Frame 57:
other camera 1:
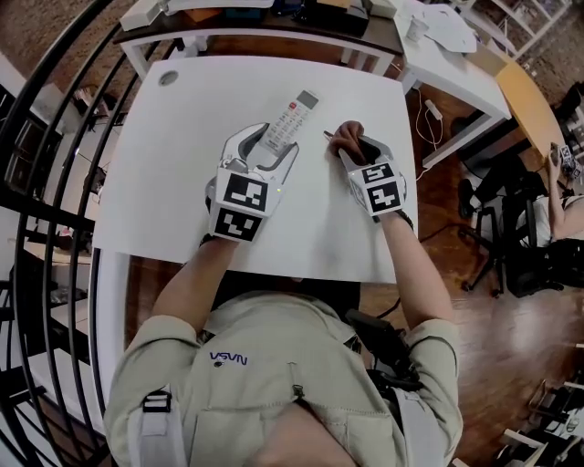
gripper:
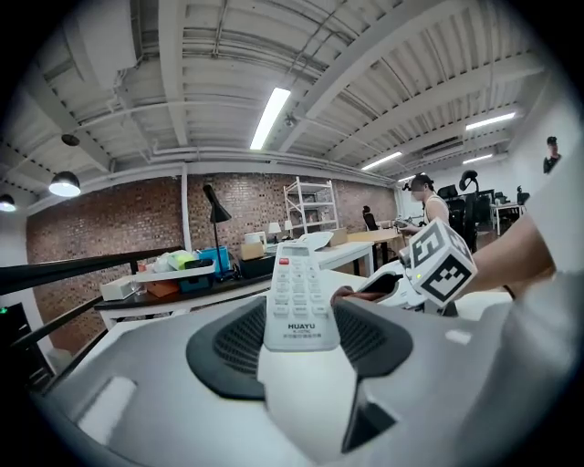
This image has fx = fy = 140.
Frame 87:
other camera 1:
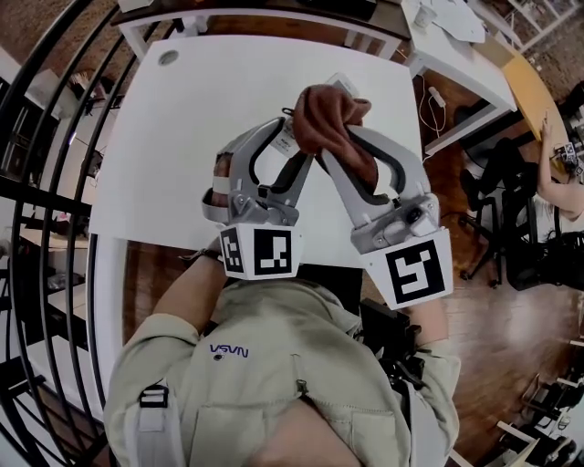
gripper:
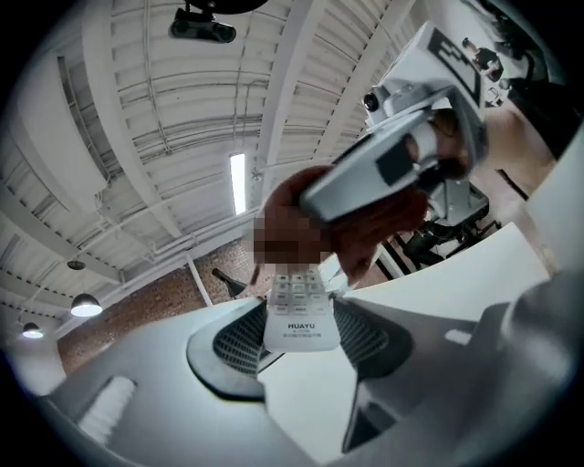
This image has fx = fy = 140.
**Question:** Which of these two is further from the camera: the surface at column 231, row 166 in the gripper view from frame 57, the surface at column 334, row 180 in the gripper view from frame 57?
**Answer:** surface at column 334, row 180 in the gripper view from frame 57

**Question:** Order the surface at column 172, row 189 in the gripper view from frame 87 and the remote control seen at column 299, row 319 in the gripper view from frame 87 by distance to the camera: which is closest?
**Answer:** remote control seen at column 299, row 319 in the gripper view from frame 87

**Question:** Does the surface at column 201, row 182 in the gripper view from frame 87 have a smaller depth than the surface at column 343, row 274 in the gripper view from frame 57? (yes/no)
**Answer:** no

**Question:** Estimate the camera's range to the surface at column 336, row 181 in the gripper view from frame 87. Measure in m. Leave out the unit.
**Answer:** 0.07

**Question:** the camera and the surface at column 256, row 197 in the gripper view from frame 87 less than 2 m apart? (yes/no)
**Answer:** no

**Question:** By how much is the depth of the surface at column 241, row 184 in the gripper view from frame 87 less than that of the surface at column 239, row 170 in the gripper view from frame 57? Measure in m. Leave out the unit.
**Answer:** 0.86

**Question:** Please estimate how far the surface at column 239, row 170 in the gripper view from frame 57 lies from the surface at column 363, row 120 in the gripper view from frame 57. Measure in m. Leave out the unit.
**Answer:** 2.85

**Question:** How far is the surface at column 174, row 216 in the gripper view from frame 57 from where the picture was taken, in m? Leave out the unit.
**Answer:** 2.14

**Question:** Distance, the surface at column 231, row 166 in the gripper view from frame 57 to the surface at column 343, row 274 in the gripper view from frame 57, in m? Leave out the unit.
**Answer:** 3.09

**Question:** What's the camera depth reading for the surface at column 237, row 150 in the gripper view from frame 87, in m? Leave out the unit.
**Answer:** 1.99

